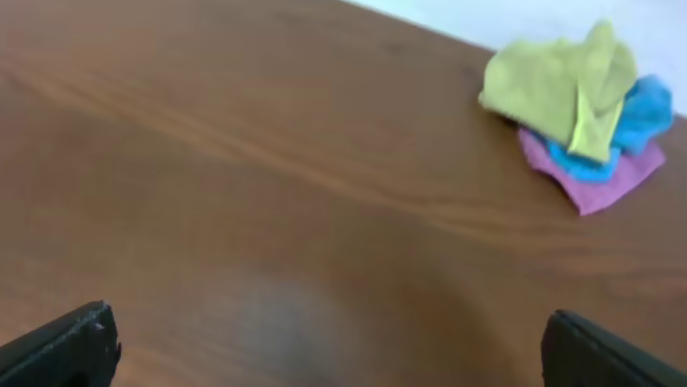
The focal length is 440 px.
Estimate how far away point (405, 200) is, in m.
0.355
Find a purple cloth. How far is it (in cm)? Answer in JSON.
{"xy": [593, 197], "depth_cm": 40.4}
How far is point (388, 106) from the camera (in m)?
0.443
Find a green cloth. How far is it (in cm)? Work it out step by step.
Location: (557, 83)
Opposite edges: (494, 55), (623, 98)
Apparent size = sqrt((623 - 494)**2 + (98 - 55)**2) = 136 px
True size ~ 13.6 cm
Distance = focal length * true size / apparent size = 440 * 13.6 / 136 = 44.0 cm
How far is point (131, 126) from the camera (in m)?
0.339
